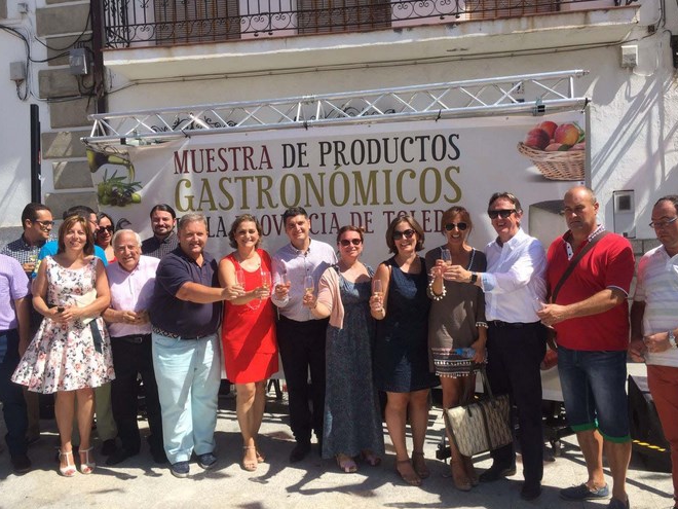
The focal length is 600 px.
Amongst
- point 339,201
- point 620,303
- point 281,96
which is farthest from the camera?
point 281,96

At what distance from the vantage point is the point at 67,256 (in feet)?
13.0

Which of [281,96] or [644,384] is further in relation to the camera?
[281,96]

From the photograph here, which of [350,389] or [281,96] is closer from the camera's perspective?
[350,389]

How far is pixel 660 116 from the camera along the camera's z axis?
710 cm

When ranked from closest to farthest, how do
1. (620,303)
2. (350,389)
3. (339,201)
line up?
(620,303)
(350,389)
(339,201)

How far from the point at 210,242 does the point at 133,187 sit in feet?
2.72

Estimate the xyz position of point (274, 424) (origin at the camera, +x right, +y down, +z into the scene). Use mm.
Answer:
(-525, 1385, 4904)

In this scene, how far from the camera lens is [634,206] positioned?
718 cm

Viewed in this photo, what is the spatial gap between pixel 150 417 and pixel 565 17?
6052mm

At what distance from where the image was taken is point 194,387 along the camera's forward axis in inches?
161

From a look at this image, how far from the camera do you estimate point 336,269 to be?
3850 mm

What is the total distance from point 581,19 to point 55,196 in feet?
22.9

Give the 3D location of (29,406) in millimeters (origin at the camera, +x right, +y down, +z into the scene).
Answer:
(-2375, 1166, 4612)

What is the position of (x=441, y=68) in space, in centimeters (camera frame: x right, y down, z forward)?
(127, -231, 745)

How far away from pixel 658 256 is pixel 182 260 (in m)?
2.78

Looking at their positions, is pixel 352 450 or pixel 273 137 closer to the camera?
pixel 352 450

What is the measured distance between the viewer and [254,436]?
163 inches

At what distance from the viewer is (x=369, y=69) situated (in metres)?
7.57

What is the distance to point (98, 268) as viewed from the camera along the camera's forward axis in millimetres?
4003

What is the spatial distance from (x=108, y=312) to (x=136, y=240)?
51 centimetres

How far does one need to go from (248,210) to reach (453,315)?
2096 mm

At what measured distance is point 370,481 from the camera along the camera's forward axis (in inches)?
149
